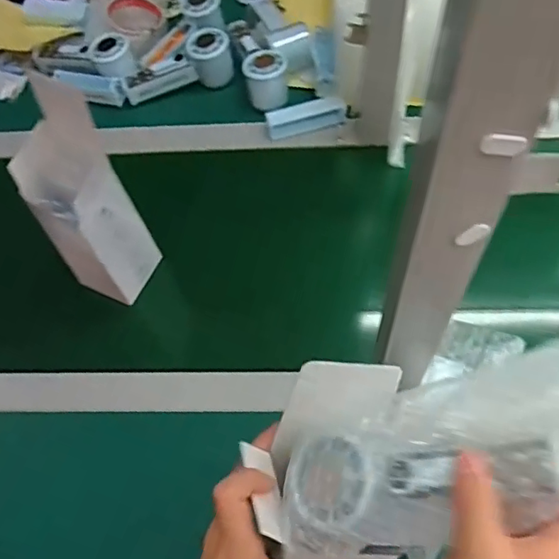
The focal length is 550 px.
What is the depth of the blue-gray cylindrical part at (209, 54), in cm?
76.6
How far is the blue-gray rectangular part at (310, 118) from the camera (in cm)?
70.9
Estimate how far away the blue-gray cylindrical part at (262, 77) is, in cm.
72.8
